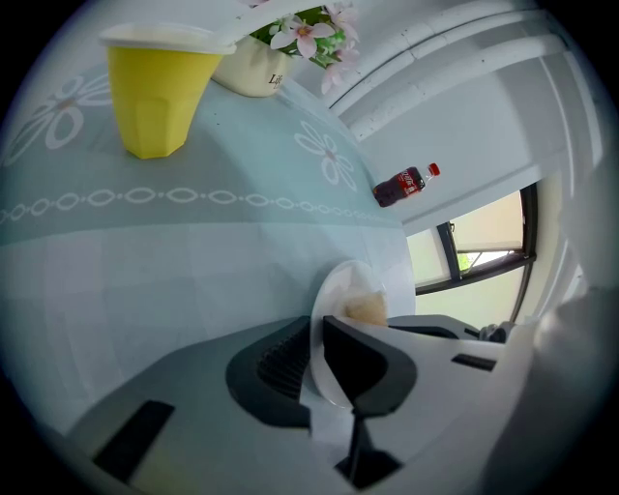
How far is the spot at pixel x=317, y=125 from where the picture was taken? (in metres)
approx. 0.256 metres
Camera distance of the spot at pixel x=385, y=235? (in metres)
approx. 0.295 metres
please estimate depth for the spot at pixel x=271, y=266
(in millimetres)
approx. 103 millimetres
